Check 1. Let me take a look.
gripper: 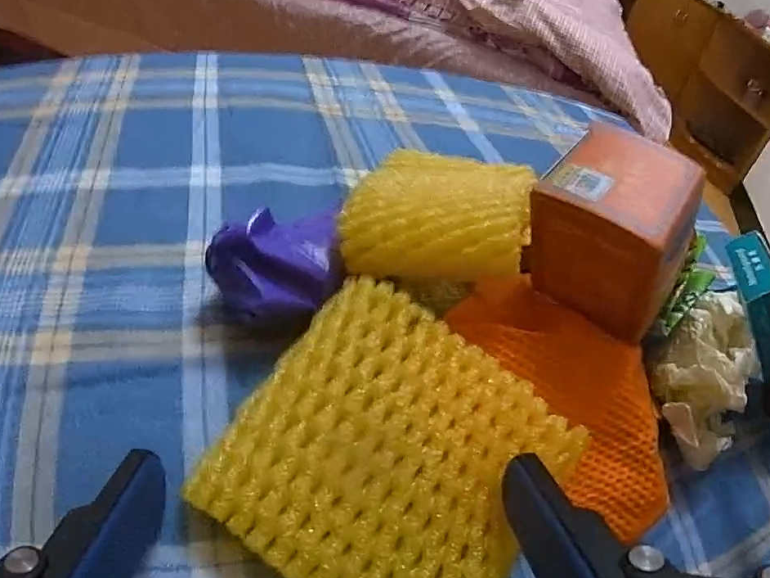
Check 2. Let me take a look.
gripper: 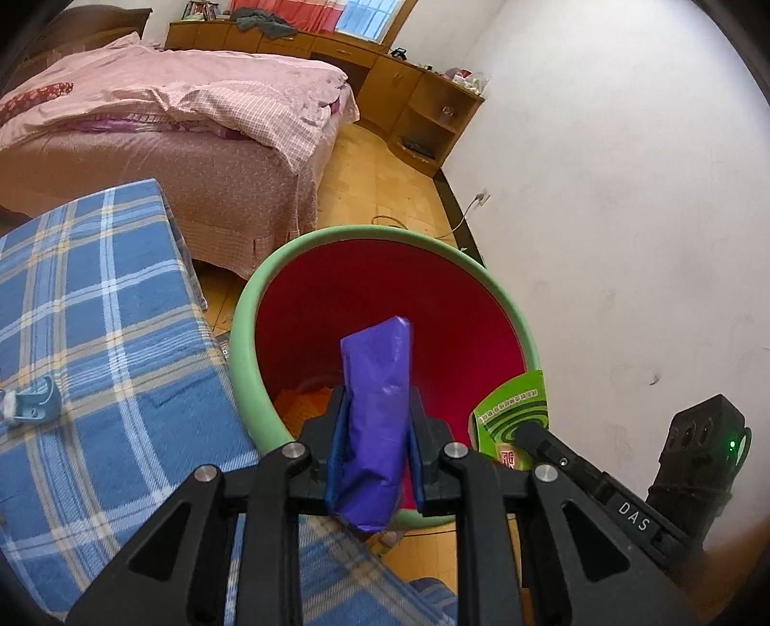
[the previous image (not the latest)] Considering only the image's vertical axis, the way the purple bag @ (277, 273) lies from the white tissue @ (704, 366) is up.
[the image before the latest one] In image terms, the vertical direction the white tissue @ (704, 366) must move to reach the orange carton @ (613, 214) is up.
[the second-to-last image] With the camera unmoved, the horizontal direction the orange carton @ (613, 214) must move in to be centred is left.
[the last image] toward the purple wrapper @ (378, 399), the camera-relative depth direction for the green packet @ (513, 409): closer
